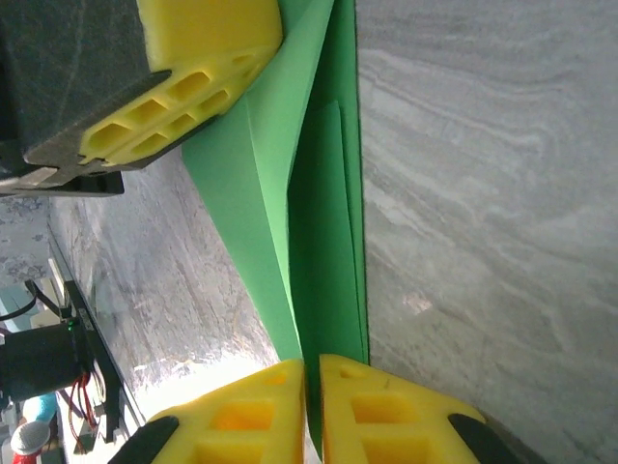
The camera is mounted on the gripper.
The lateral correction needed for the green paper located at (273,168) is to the left.
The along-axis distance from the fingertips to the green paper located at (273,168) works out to 3.0 cm.
